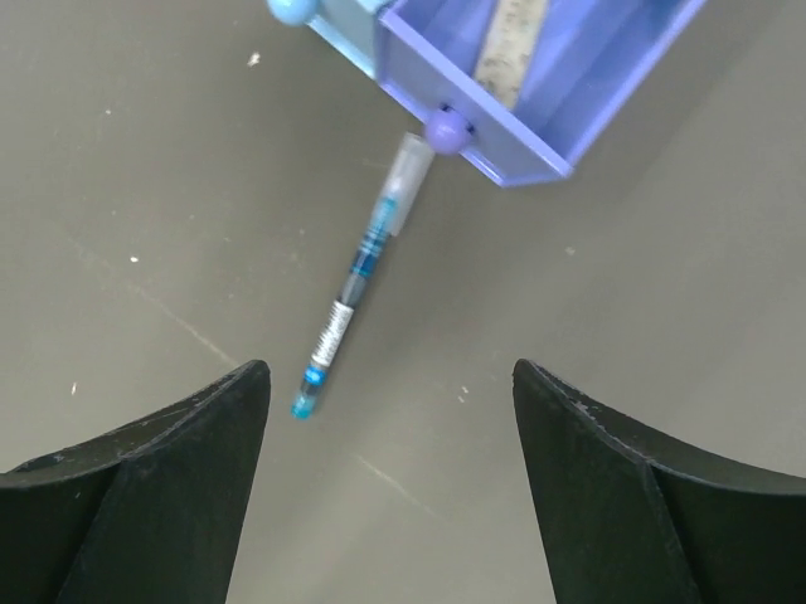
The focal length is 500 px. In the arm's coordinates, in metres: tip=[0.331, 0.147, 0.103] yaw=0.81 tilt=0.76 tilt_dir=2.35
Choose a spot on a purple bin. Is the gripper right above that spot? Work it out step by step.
Purple bin: at (600, 47)
Where the gripper would land: (386, 328)
Offset right in the picture ~ 0.093 m
Offset up in the picture ~ 0.127 m
Picture right, in the arm's axes = (cos(yaw), sin(yaw)) = (cos(0.81), sin(0.81)) = (0.689, 0.724)
Picture up, in the arm's axes = (-sin(yaw), cos(yaw)) = (-0.724, 0.689)
Move = offset right * picture right + offset up * picture up = 0.093 * (0.689, 0.724) + 0.127 * (-0.724, 0.689) = (-0.028, 0.155) m
New position = tip + move = (0.331, 0.147) + (-0.028, 0.155) = (0.303, 0.302) m
Length of the move = sqrt((-0.028)**2 + 0.155**2) = 0.158 m
Lined up (within 0.02 m)? 0.158 >= 0.02, so no
